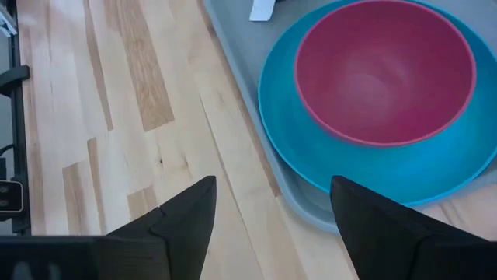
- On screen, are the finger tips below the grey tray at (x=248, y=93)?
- yes
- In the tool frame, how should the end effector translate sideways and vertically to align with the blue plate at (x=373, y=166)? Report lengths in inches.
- right by 4.9 inches / down by 2.7 inches
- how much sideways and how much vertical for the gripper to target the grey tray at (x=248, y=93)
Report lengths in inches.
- left by 0.5 inches / up by 0.1 inches
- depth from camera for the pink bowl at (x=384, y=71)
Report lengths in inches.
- 11.3 inches
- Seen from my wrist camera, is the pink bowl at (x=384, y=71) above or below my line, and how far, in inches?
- up by 1.2 inches
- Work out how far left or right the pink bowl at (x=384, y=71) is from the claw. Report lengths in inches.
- right by 5.6 inches
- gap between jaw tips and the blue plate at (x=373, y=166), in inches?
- 8.4 inches
